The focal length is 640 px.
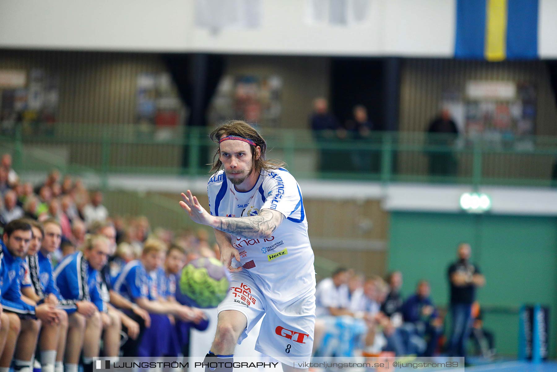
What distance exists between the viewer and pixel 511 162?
683 inches

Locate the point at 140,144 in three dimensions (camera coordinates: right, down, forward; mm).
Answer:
(-3791, -1136, 17484)

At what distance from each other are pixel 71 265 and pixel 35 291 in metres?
0.57

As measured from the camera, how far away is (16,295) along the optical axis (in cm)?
580

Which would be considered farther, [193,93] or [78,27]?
[193,93]

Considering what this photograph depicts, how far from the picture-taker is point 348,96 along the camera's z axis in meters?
21.9

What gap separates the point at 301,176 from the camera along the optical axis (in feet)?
57.5

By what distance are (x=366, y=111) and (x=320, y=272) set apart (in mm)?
7692

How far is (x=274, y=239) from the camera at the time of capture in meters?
5.00

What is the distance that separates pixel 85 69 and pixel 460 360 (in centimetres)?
1507

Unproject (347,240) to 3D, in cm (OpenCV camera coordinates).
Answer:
(192, 150, 1772)

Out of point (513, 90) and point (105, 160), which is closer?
point (105, 160)

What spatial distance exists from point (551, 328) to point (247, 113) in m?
11.3

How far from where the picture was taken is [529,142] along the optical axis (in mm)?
17281

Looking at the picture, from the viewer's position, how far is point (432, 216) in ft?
57.8

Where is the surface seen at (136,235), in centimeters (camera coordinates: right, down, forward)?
(-280, 96, 1249)

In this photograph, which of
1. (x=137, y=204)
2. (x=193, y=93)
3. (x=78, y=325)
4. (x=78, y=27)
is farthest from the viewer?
(x=193, y=93)

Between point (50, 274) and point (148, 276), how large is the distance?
1769mm

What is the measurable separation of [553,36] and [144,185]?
11435 mm

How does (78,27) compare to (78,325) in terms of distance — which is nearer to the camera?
(78,325)

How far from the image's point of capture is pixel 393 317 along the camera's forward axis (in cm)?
1390

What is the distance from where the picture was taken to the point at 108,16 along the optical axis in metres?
15.6

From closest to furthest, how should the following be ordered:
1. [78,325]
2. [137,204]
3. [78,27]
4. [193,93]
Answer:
1. [78,325]
2. [78,27]
3. [137,204]
4. [193,93]
